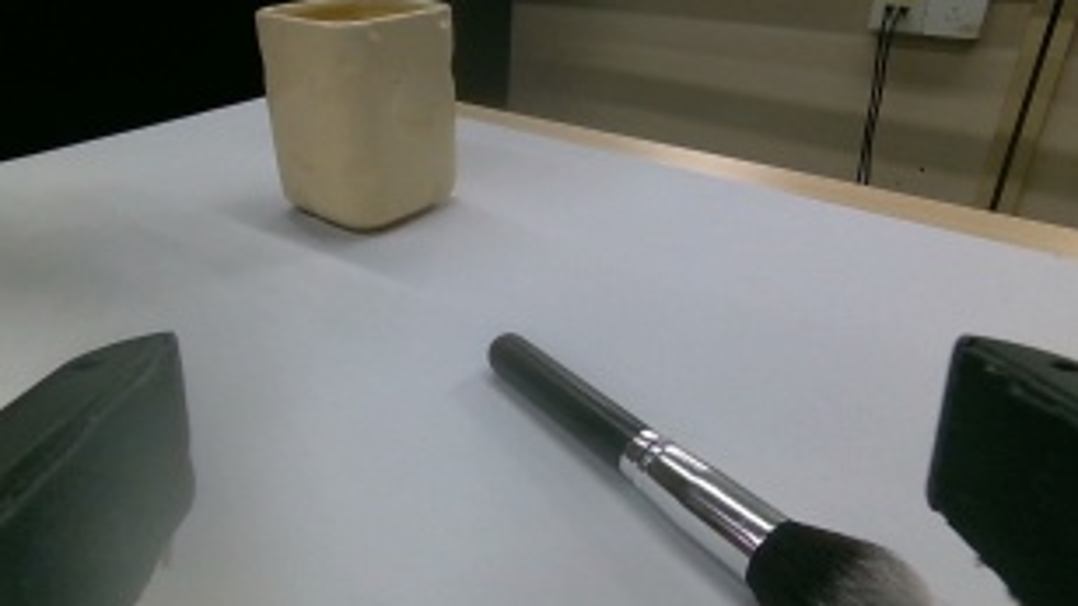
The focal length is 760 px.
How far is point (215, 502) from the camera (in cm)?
23.4
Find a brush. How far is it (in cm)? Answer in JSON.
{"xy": [656, 474], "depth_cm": 22.0}
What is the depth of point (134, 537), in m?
0.076
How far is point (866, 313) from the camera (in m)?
0.323
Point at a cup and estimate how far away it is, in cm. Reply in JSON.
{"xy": [358, 106], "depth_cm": 37.1}
